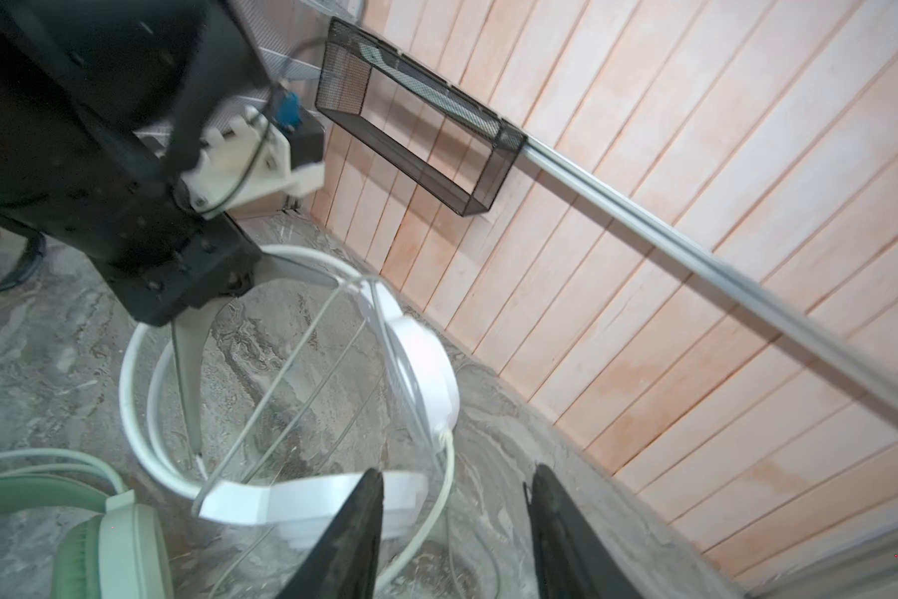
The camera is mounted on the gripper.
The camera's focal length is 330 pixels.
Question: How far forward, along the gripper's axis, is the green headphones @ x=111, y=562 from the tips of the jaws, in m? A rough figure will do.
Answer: 0.06 metres

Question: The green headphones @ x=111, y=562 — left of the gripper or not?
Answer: yes

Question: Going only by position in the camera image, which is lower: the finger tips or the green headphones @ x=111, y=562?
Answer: the green headphones @ x=111, y=562

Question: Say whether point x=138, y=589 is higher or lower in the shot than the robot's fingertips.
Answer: lower

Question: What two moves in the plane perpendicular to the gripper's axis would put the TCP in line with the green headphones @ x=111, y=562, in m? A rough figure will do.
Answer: left 0.21 metres, then down 0.15 metres

